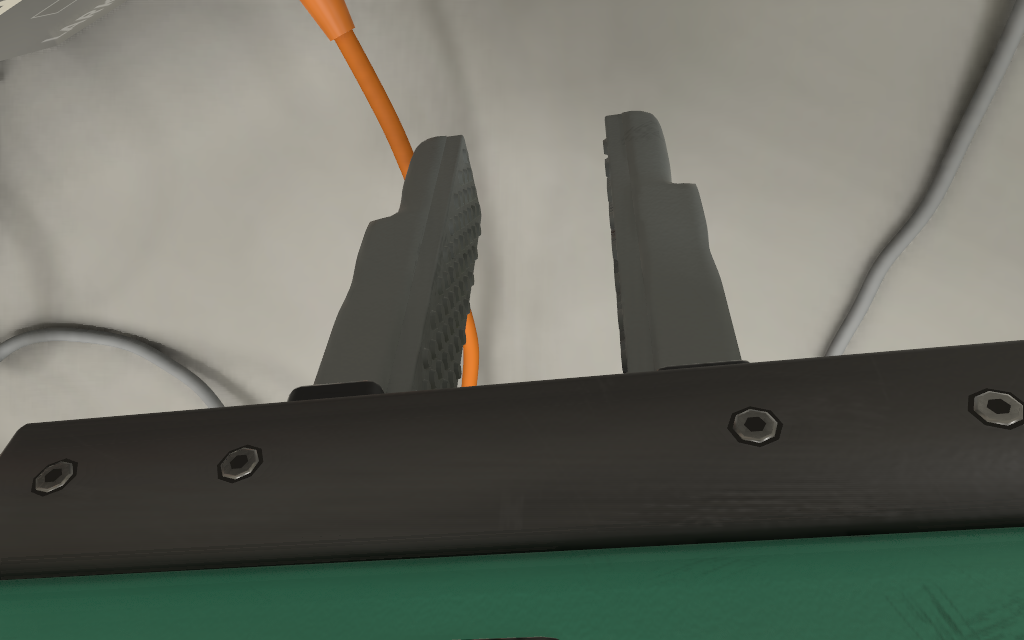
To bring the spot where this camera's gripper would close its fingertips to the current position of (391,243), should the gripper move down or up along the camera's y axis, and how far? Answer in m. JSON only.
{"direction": "down", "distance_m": 0.019}

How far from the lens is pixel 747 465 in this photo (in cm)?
6.8

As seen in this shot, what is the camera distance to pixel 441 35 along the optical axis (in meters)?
0.22

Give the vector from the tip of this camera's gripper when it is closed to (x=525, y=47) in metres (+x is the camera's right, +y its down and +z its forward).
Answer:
(-0.002, -0.046, 0.060)

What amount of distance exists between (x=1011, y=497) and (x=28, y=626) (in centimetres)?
8.2

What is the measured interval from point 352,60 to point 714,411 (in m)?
0.14

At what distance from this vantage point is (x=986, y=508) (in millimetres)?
62

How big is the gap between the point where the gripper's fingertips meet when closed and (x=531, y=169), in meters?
0.08

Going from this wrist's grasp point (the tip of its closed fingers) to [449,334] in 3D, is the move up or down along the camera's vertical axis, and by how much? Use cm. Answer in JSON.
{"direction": "down", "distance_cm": 3.4}

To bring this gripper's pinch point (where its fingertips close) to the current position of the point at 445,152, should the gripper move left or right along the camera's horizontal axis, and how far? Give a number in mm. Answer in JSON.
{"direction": "left", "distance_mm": 19}

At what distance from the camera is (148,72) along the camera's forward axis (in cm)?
23.5

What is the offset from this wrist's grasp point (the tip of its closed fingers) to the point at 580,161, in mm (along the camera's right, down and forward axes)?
(15, -16, 74)

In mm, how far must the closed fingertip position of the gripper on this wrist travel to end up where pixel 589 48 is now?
76

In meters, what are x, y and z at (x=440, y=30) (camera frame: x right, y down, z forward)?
(-0.020, -0.082, 0.222)

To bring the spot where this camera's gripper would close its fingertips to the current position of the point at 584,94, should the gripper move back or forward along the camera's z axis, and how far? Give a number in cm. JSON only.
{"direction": "forward", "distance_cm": 6.5}

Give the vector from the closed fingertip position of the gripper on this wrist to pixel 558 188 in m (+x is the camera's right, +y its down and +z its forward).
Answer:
(0.009, -0.009, 0.079)

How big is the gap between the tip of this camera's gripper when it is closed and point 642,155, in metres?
0.03

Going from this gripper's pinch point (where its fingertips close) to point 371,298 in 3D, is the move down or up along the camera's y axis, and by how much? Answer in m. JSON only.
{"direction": "down", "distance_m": 0.028}

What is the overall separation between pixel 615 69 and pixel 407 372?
0.15 metres

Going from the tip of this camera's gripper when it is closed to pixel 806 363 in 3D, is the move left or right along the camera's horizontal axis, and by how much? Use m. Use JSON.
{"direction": "right", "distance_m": 0.023}
